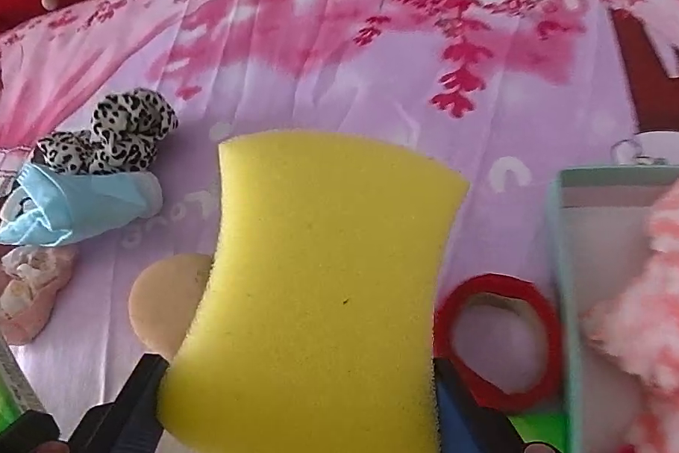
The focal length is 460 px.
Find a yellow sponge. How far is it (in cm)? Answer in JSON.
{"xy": [328, 282], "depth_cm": 11.4}
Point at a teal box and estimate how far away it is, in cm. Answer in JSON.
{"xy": [559, 237], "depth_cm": 15.7}
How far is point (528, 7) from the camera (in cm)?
25.0
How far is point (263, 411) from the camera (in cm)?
10.2
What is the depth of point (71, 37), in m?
0.380
